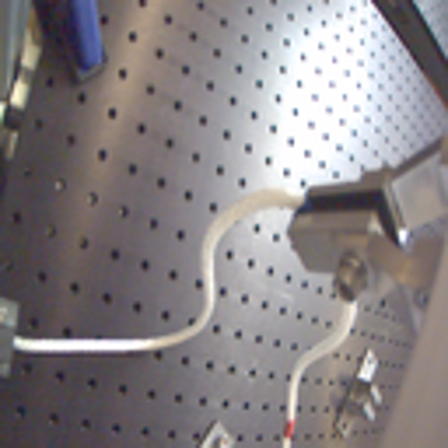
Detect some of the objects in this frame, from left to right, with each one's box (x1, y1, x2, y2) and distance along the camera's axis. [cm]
gray metal block: [0, 298, 18, 378], 21.1 cm
blue plastic part: [66, 0, 105, 70], 18.9 cm
metal clip: [336, 350, 382, 438], 40.9 cm

